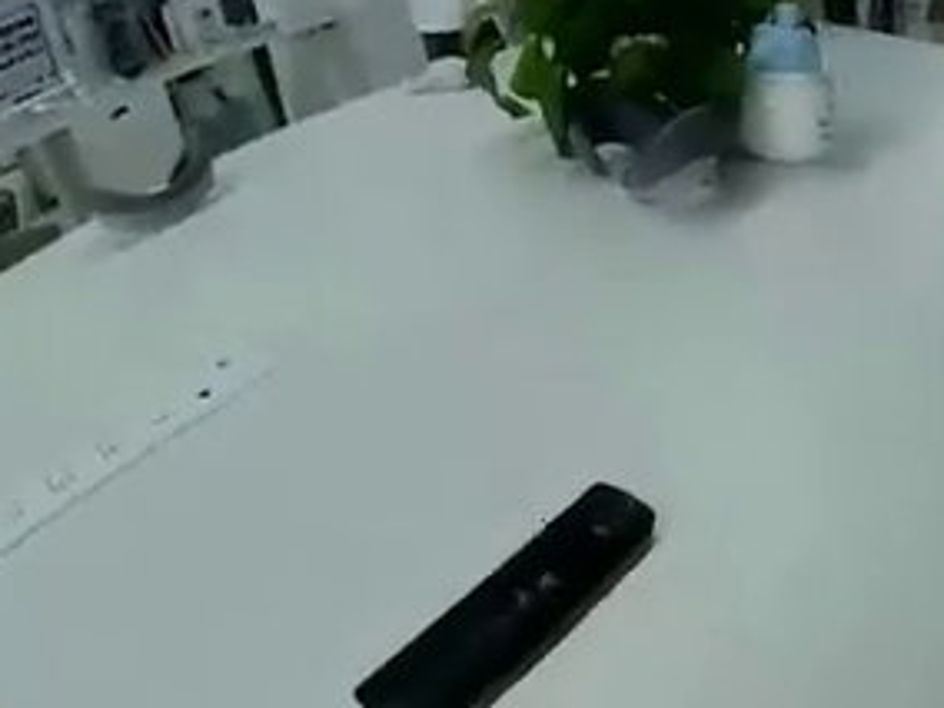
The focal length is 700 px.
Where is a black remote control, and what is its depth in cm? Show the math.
Pixel: (506, 613)
Endpoints: (483, 581), (546, 654)
Span in the image = sqrt((546 - 483)**2 + (654 - 581)**2) = 96 px
Physical span ~ 4.0 cm
Depth = focal length * physical span / span in the image = 700 * 4.0 / 96 = 29.2 cm
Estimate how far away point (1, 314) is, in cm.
70.4
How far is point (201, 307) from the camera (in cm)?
58.1
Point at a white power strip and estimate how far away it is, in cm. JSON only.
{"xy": [94, 470], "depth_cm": 42.9}
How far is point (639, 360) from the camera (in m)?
0.405
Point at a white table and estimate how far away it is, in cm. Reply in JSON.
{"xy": [819, 397], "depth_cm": 34.8}
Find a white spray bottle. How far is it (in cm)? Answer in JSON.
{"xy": [789, 91], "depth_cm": 54.7}
